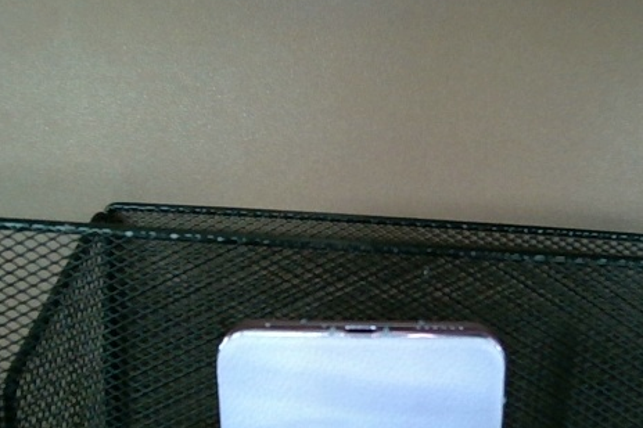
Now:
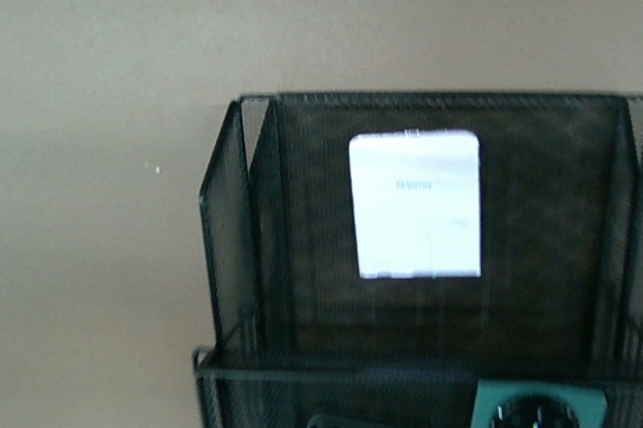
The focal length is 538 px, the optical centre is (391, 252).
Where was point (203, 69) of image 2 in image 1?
out of view
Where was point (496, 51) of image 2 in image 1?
[506, 162]
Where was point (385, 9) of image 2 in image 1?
[319, 75]
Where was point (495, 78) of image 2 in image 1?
[501, 205]
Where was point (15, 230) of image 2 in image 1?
out of view
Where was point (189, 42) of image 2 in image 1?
out of view
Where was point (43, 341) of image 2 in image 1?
out of view
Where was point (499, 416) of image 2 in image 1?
out of view
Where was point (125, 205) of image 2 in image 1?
out of view
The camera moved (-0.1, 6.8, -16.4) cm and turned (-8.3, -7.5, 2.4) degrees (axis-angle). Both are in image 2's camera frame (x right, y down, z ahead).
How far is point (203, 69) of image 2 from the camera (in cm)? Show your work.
Same point in image 1: out of view, so can't triangulate
Depth by eye: about 38.2 cm
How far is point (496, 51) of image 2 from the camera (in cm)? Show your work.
Same point in image 1: (506, 162)
Lens distortion: small
Without the rotation = (506, 162) rotated by (8.3, 7.5, -2.4) degrees = (582, 67)
Disparity in x = 582 - 496 = 86 px
Pixels from centre = 582 - 391 = 191 px
Depth = (focal length * move right - pixels from centre * move ahead) / disparity = (538 * (-0.1) - 191 * (-16.4)) / 86 = (-53.8 - (-3132.4)) / 86 = 3078.6 / 86 = 35.8 cm
